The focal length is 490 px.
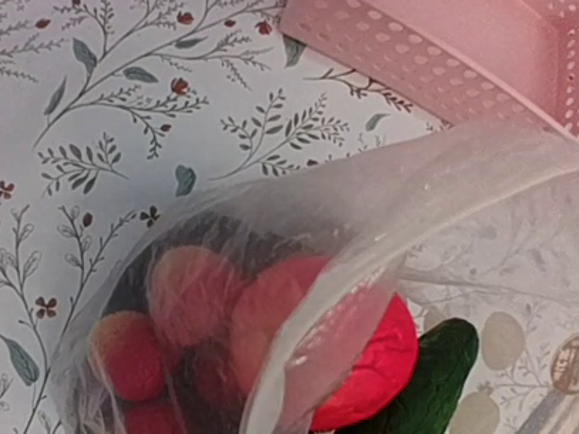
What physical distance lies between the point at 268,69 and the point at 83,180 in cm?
14.4

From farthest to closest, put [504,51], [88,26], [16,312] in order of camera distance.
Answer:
[504,51]
[88,26]
[16,312]

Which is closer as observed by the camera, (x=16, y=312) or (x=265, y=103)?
(x=16, y=312)

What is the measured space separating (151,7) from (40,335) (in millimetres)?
226

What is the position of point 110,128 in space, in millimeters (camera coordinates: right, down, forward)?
(-109, -56, 283)

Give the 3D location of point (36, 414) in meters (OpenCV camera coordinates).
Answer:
(-0.148, 0.115, 0.241)

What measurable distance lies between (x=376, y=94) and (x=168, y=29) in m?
0.155

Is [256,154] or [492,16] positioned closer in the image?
[256,154]

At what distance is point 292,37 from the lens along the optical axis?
0.335m

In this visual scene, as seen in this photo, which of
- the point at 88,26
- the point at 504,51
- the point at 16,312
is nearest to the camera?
the point at 16,312

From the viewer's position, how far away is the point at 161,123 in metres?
0.294

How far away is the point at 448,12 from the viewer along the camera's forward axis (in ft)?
1.278

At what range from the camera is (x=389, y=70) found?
0.329 metres

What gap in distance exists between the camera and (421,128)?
1.181 ft

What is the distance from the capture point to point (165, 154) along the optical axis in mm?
292

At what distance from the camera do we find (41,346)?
249 mm

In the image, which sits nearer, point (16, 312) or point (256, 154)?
point (16, 312)

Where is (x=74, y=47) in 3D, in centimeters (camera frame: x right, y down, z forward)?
(-13.7, -11.3, 28.3)

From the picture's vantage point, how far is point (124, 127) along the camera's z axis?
28.6cm

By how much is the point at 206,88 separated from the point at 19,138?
12.4 centimetres

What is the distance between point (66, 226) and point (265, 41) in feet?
0.602

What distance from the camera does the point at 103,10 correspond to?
0.292 m

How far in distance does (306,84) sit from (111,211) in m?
0.158
